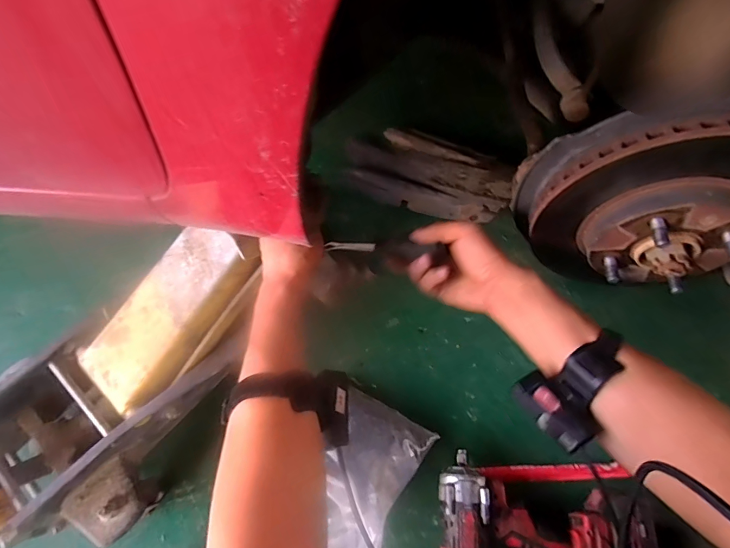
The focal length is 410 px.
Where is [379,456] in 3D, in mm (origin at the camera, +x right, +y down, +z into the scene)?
(19, 245, 549)

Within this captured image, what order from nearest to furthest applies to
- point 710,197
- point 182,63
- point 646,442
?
point 182,63
point 646,442
point 710,197

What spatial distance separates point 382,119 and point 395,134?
4.2cm

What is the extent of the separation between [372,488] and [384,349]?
226 millimetres

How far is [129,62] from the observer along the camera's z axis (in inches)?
8.14

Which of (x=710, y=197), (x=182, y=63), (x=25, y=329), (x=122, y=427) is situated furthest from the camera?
(x=25, y=329)

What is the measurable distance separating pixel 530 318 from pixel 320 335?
368 mm

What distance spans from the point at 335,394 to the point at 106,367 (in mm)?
346

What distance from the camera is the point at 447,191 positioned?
82.1cm

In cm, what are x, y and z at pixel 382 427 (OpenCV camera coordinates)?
(2.5, 22.1, 58.8)

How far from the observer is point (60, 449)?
543 millimetres

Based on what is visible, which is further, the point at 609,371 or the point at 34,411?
the point at 34,411

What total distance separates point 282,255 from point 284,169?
155mm

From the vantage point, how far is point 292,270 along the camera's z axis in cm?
40.0

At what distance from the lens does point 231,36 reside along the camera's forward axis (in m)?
0.184

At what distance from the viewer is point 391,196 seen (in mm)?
836

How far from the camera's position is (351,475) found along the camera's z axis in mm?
531

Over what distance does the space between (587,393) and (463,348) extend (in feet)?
1.120

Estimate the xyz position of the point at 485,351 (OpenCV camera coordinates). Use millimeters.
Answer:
(204, 132, 692)

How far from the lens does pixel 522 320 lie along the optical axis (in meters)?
0.409

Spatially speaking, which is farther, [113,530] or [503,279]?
[113,530]

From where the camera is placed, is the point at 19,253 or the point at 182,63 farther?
the point at 19,253

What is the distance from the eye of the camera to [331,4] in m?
0.167
